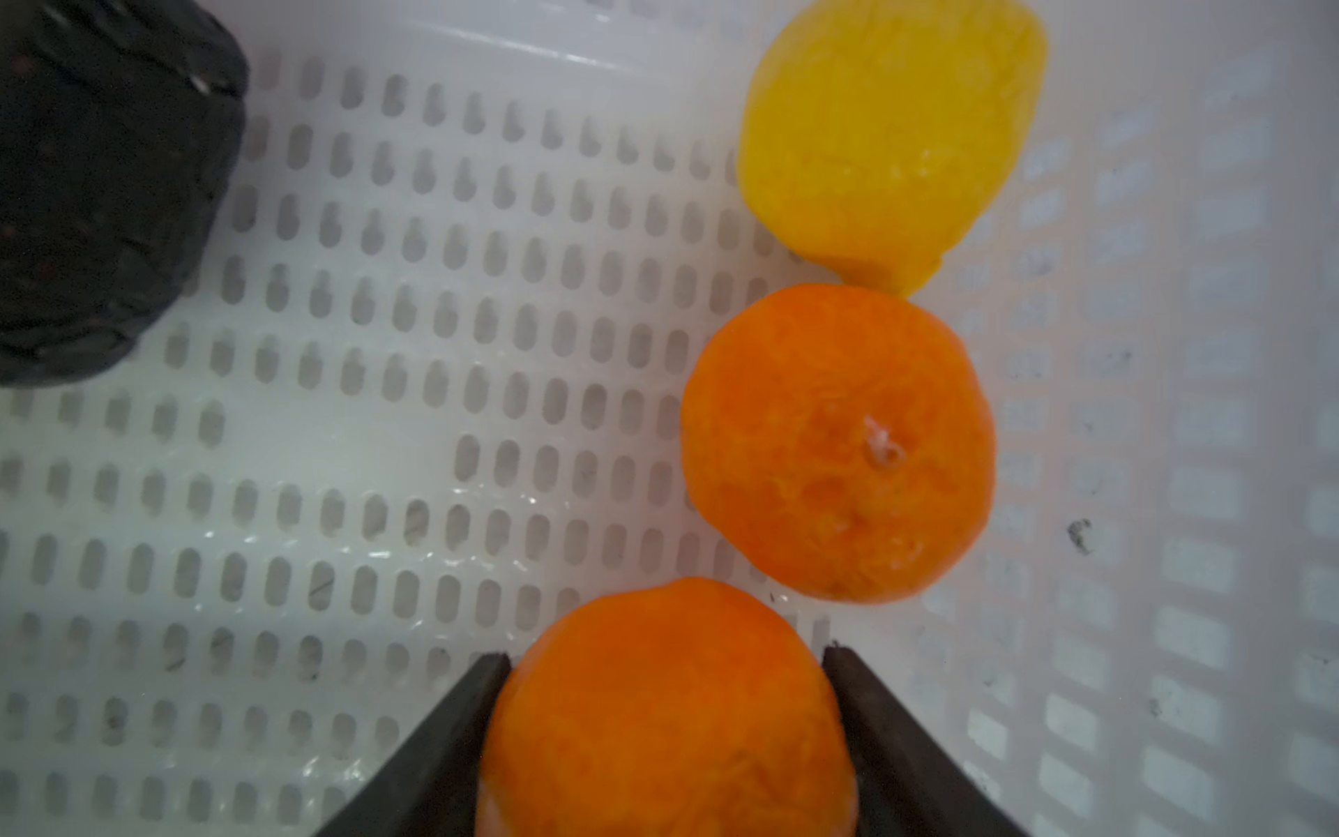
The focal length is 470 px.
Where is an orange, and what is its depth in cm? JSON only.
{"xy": [667, 725], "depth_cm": 6.2}
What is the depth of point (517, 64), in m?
0.117
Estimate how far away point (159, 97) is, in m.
0.073
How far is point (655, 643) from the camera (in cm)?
7.1
